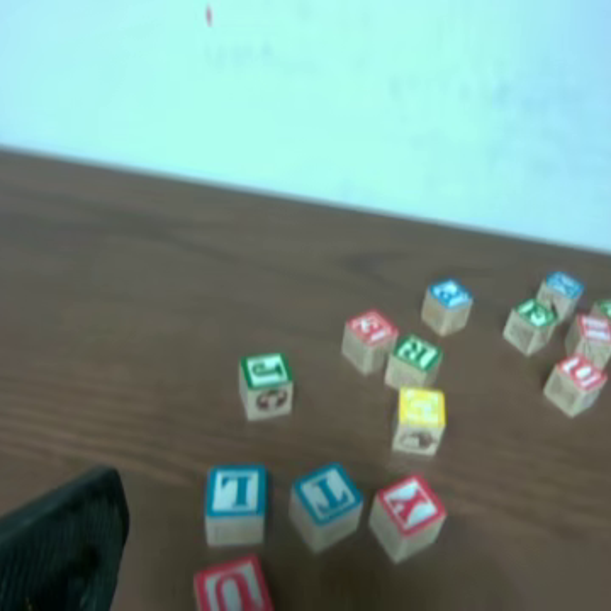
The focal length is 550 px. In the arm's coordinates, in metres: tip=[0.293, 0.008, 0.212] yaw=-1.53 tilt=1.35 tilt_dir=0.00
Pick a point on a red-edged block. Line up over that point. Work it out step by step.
Red-edged block: at (231, 586)
Spot straight below the gripper: below the picture
Error right in the picture ≈ -0.039 m
Error up in the picture ≈ 0.065 m
Picture right, in the arm's axes = (cos(yaw), sin(yaw)) = (cos(-1.53), sin(-1.53)) = (0.041, -0.999)
Picture up, in the arm's axes = (-sin(yaw), cos(yaw)) = (0.999, 0.041)
Move = error right * picture right + error up * picture up = -0.039 * (0.041, -0.999) + 0.065 * (0.999, 0.041) = (0.063, 0.042) m
New position = tip + move = (0.293, 0.008) + (0.063, 0.042) = (0.356, 0.050) m
Length of the move = sqrt(0.063^2 + 0.042^2) = 0.076 m
Lined up before moving (within 0.02 m)? 0.076 >= 0.02, so no
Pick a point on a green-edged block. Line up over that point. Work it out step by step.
Green-edged block: at (265, 367)
Spot straight below the gripper: below the picture
Error right in the picture ≈ -0.048 m
Error up in the picture ≈ 0.205 m
Picture right, in the arm's axes = (cos(yaw), sin(yaw)) = (cos(-1.53), sin(-1.53)) = (0.041, -0.999)
Picture up, in the arm's axes = (-sin(yaw), cos(yaw)) = (0.999, 0.041)
Move = error right * picture right + error up * picture up = -0.048 * (0.041, -0.999) + 0.205 * (0.999, 0.041) = (0.203, 0.056) m
New position = tip + move = (0.293, 0.008) + (0.203, 0.056) = (0.496, 0.064) m
Length of the move = sqrt(0.203^2 + 0.056^2) = 0.211 m
Lined up before moving (within 0.02 m)? 0.211 >= 0.02, so no
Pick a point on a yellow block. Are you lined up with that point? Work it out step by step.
Yellow block: at (420, 399)
Spot straight below the gripper: below the picture
Error right in the picture ≈ 0.056 m
Error up in the picture ≈ 0.192 m
Picture right, in the arm's axes = (cos(yaw), sin(yaw)) = (cos(-1.53), sin(-1.53)) = (0.041, -0.999)
Picture up, in the arm's axes = (-sin(yaw), cos(yaw)) = (0.999, 0.041)
Move = error right * picture right + error up * picture up = 0.056 * (0.041, -0.999) + 0.192 * (0.999, 0.041) = (0.194, -0.048) m
New position = tip + move = (0.293, 0.008) + (0.194, -0.048) = (0.487, -0.040) m
Length of the move = sqrt(0.194^2 + (-0.048)^2) = 0.200 m
Lined up (within 0.02 m)? 0.200 >= 0.02, so no
